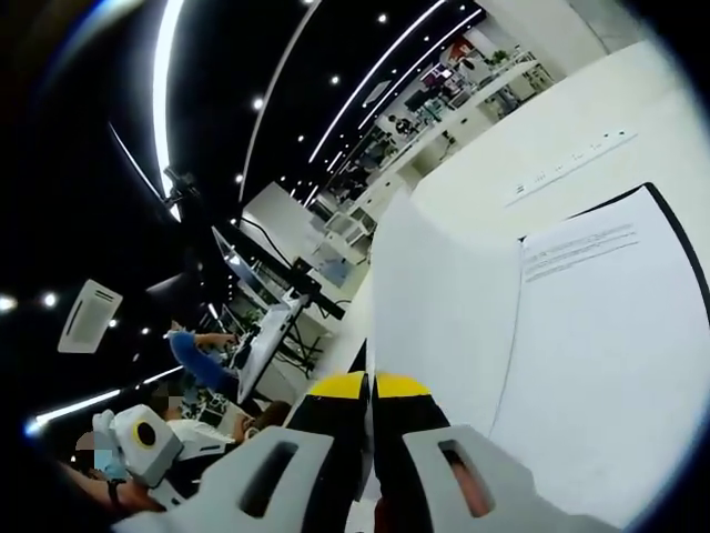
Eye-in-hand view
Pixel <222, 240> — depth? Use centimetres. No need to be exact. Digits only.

43

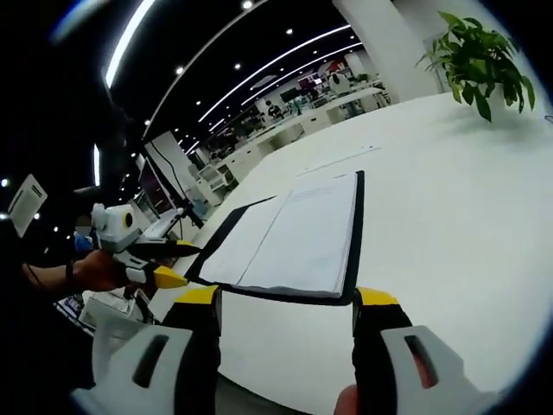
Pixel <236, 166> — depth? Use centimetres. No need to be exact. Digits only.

295

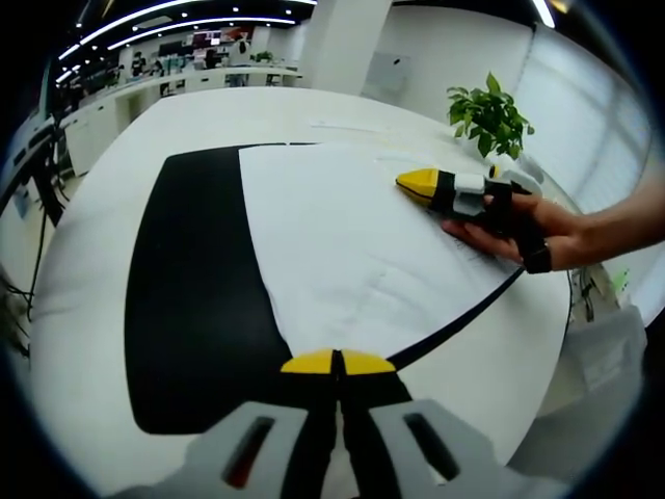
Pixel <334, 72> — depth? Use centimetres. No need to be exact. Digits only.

207

